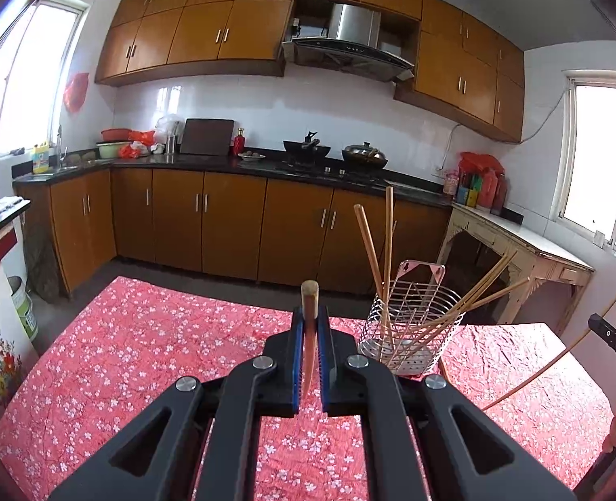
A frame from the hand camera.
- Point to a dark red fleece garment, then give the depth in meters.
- I can't tell, because I don't see any dark red fleece garment.
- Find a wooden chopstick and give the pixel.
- (310, 307)
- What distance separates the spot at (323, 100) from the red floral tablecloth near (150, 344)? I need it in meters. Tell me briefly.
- Looks like 1.92 m.
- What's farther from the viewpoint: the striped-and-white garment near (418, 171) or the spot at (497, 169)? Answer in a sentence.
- I can't tell, because I don't see any striped-and-white garment.
